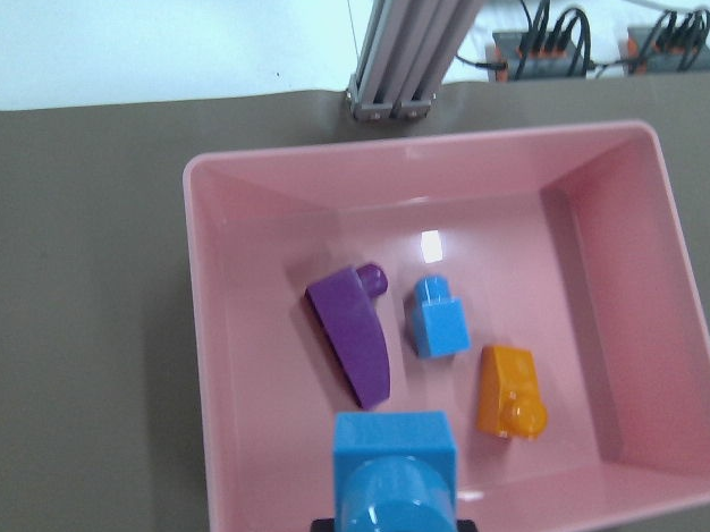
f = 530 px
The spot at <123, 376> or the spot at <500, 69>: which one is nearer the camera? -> spot at <123, 376>
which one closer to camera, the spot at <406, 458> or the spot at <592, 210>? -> spot at <406, 458>
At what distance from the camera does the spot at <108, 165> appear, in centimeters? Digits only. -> 41.0
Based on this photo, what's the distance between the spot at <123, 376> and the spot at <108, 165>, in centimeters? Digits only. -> 16.2
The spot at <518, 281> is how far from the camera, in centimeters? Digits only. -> 44.3
